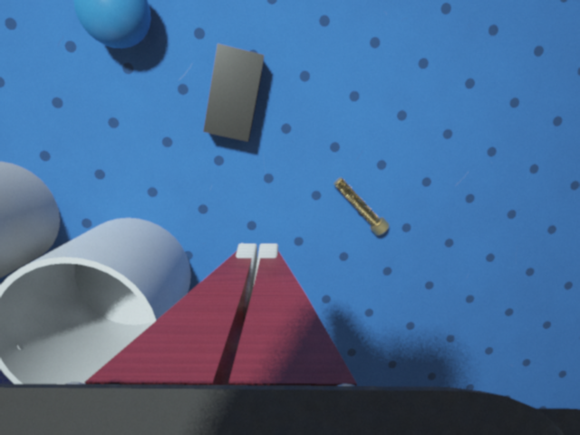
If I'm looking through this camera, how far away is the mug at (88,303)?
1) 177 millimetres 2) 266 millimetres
2
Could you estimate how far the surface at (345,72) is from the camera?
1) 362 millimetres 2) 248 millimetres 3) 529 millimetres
2
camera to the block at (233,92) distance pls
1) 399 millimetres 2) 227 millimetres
2
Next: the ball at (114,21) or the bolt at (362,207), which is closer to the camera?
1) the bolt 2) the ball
2
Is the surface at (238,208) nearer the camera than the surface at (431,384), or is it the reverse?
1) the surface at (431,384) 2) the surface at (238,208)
2
